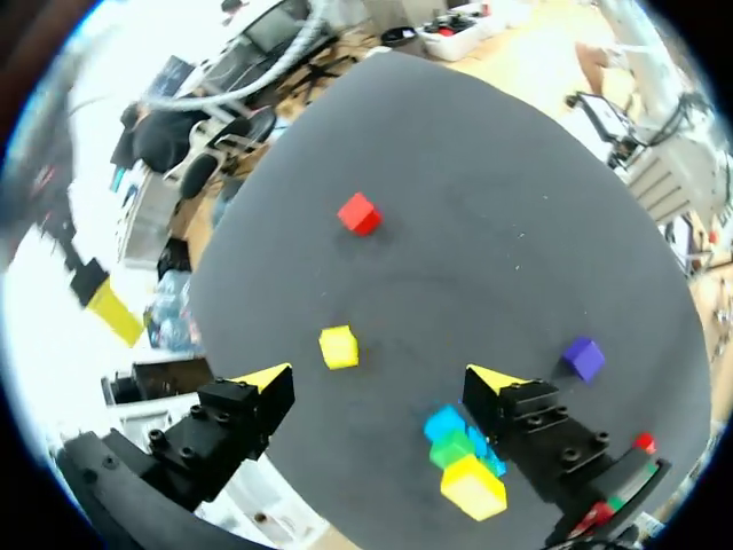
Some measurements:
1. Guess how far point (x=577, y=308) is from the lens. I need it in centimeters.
It's roughly 18.3 cm from the lens.
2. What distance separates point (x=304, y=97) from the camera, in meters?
Maybe 1.465 m.
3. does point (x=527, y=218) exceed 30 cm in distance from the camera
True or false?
False
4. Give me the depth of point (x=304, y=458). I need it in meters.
Its depth is about 0.283 m.
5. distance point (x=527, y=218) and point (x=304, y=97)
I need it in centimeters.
~202.2 cm
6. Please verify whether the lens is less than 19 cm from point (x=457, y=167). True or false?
False
